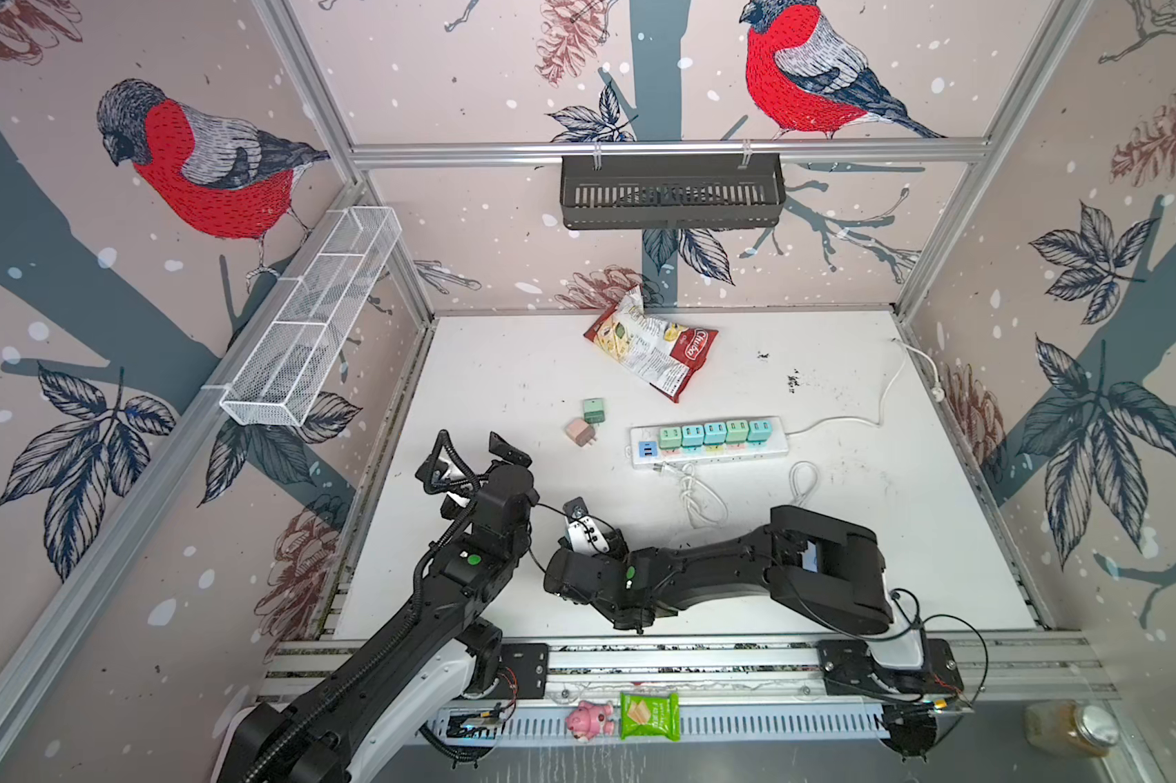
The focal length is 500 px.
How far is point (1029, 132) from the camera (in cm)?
89.6
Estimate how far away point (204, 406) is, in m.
0.622
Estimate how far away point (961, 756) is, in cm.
68.7
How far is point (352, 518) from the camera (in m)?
0.959
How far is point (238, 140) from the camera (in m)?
0.727
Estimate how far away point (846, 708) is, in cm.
71.9
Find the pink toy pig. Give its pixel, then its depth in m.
(588, 721), 0.688 m
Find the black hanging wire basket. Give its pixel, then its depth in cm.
(678, 191), 107.6 cm
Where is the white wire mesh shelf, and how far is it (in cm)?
(280, 373), 72.5 cm
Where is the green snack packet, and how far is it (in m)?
(641, 713), 0.700 m
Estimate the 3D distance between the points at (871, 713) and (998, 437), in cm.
54.7
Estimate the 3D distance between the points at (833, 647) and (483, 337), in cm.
94.4
